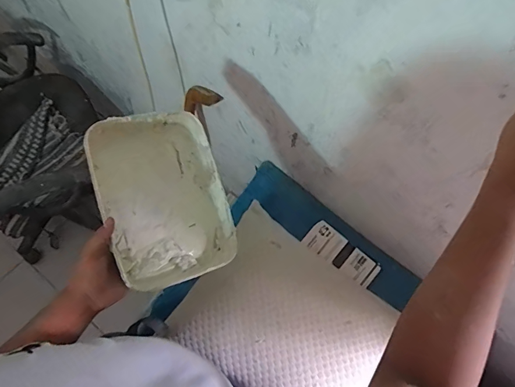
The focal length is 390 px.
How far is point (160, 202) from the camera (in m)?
0.608
